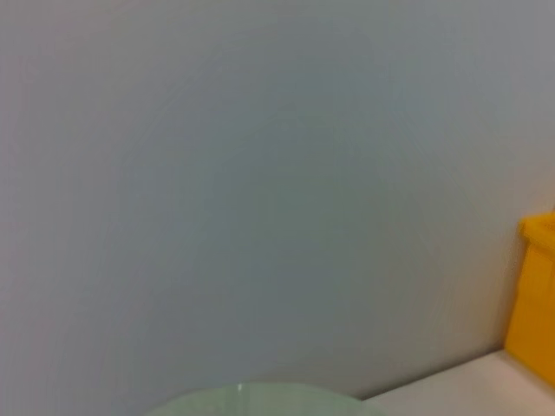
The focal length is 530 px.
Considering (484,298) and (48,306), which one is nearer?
(48,306)

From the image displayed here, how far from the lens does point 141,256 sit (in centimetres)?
27.2

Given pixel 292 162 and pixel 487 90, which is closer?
pixel 292 162

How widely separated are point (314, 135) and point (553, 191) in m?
0.229

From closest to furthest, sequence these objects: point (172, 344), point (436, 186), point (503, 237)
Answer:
point (172, 344) < point (436, 186) < point (503, 237)

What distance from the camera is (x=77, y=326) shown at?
271 mm

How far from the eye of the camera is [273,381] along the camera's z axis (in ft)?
1.149

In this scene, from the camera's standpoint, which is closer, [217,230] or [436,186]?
[217,230]

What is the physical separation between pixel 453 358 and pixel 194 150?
29.7cm

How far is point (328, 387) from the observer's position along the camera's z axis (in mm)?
378

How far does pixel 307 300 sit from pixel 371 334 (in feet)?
0.233

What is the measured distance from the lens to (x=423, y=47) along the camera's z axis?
0.300 meters

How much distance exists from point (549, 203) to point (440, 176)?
0.125 metres

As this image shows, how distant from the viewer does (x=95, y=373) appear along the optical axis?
0.939ft

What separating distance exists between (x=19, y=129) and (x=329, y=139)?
15.6 cm

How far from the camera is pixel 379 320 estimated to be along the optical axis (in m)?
0.375

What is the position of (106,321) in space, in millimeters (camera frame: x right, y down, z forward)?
(-86, 58, 278)

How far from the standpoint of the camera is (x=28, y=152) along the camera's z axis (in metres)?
0.228

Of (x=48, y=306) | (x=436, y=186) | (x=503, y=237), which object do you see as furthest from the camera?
(x=503, y=237)

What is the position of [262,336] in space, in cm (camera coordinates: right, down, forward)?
(-0.6, 7.9, 33.1)

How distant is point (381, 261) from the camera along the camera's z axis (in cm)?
35.4

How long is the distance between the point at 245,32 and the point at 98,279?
5.56 inches

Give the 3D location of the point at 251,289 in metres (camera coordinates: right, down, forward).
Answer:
(-0.012, 0.047, 0.313)
